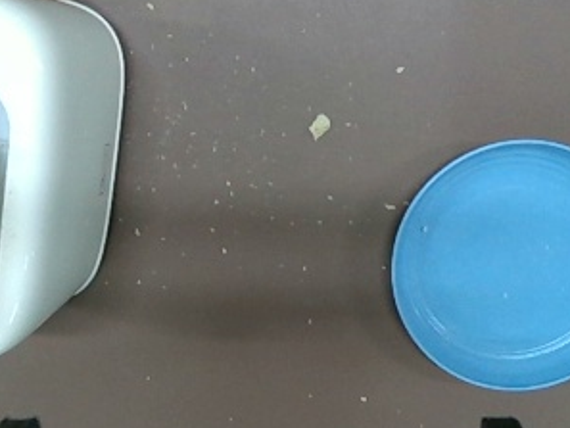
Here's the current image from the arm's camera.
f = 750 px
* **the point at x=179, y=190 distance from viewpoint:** 23.2 inches.
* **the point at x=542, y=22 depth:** 21.8 inches.
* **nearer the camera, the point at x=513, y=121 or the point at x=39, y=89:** The point at x=39, y=89.
